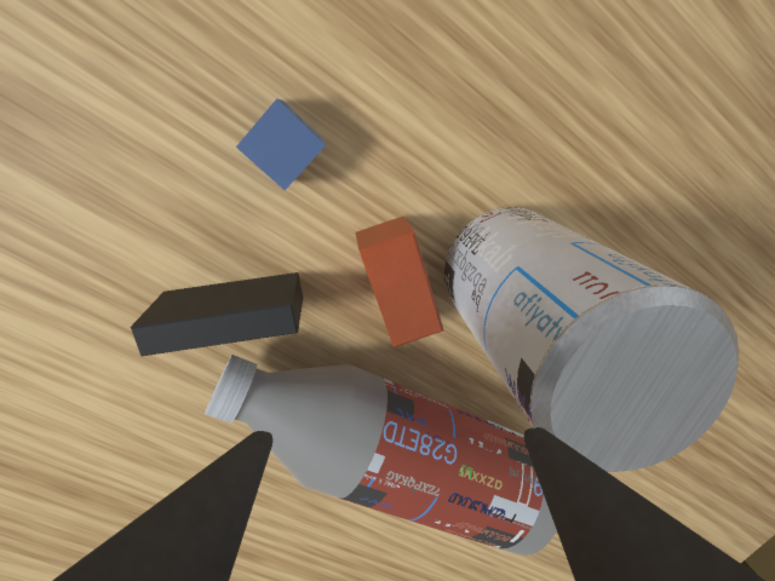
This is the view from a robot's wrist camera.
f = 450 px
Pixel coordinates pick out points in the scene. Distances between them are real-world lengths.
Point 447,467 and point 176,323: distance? about 14.1 centimetres
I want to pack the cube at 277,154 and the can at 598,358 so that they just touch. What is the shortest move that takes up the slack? about 8.0 centimetres
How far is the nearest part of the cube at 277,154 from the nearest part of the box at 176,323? about 4.6 centimetres
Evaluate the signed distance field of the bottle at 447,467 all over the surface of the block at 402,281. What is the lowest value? about 2.2 centimetres
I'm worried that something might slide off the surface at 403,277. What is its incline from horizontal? about 0°
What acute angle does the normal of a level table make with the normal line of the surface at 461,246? about 90°
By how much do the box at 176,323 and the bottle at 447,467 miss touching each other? about 1.3 centimetres
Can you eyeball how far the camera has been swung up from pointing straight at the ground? about 22°
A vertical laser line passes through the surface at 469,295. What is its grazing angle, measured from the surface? about 0°
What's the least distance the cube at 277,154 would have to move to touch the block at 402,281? about 4.0 centimetres
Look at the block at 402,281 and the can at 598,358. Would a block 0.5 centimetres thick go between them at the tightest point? yes
